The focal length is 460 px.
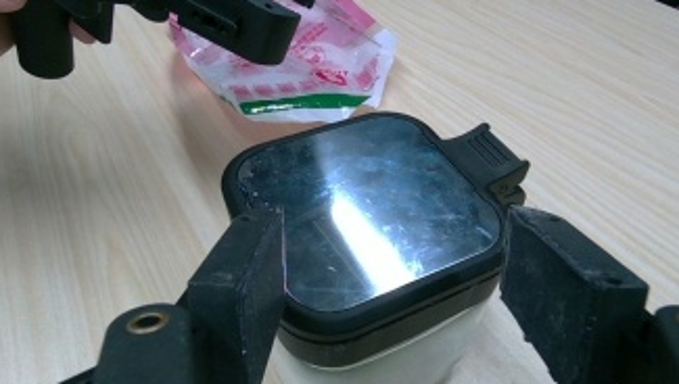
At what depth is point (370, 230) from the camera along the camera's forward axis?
5.02 inches

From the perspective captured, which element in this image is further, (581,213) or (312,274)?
(581,213)

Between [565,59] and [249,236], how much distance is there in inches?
14.25

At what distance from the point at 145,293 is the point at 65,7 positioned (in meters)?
0.123

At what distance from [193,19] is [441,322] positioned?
0.131m

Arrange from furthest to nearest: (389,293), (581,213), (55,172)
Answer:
(55,172) > (581,213) > (389,293)

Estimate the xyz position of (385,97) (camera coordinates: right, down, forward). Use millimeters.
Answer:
(33, -67, 324)

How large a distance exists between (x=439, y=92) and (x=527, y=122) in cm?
6.5

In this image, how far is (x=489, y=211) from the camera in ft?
0.429

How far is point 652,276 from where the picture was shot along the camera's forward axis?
21.7cm

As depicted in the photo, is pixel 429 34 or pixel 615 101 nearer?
pixel 615 101

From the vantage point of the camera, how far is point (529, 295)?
8.6cm

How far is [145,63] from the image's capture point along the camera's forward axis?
355 mm

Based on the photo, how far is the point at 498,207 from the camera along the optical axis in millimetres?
131

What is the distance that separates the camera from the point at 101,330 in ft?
0.656

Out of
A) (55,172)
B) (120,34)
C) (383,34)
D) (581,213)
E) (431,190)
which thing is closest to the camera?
(431,190)

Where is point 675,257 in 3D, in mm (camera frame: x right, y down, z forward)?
(174, 34, 225)

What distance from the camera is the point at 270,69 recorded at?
28.4 centimetres

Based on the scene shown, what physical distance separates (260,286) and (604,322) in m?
0.056

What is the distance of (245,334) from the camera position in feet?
0.232

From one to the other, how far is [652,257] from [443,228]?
0.166 metres

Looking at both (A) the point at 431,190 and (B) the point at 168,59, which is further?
(B) the point at 168,59

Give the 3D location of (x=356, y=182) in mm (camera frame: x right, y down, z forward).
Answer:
(5, -3, 139)
